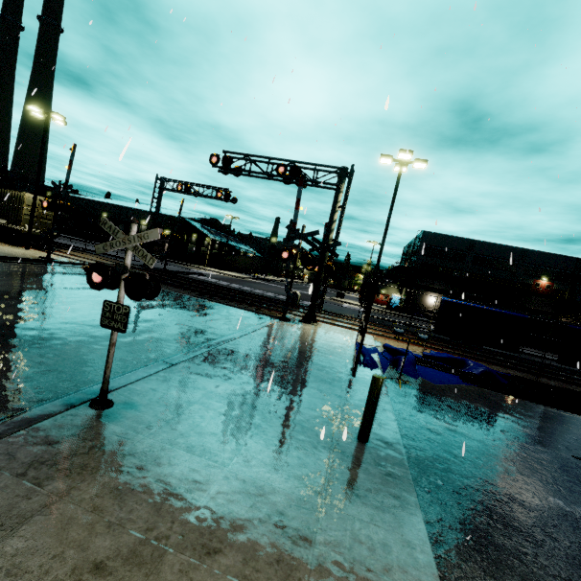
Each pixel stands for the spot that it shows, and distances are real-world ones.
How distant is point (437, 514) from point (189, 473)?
3.38 m

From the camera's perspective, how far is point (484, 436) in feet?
23.6

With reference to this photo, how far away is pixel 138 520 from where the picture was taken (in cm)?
291

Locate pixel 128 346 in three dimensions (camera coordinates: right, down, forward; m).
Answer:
(-4.36, 1.53, 8.23)

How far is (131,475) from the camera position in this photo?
3453 mm

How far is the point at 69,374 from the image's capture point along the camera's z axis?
5992 mm

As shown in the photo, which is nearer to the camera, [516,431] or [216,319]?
[516,431]

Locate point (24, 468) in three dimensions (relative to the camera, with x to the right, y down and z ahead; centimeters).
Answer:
(-283, 190, 321)

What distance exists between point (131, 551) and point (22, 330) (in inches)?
297

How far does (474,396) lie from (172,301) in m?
14.2

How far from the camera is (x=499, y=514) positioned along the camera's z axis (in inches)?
175

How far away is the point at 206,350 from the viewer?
8442 millimetres

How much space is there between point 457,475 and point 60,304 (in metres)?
12.7

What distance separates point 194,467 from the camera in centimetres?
380

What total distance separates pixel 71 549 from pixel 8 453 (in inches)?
63.0

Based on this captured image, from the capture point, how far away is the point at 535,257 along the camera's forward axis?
169 feet

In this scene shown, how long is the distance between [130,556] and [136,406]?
263 cm

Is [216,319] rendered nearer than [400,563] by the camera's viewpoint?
No

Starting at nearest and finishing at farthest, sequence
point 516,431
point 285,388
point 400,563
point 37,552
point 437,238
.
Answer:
1. point 37,552
2. point 400,563
3. point 285,388
4. point 516,431
5. point 437,238

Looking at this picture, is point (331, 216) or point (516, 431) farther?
point (331, 216)

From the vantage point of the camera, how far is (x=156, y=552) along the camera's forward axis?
2.64 m

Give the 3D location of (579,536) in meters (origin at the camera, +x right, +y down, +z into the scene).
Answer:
(4.14, 3.53, 4.37)

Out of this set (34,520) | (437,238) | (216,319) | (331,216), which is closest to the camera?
(34,520)
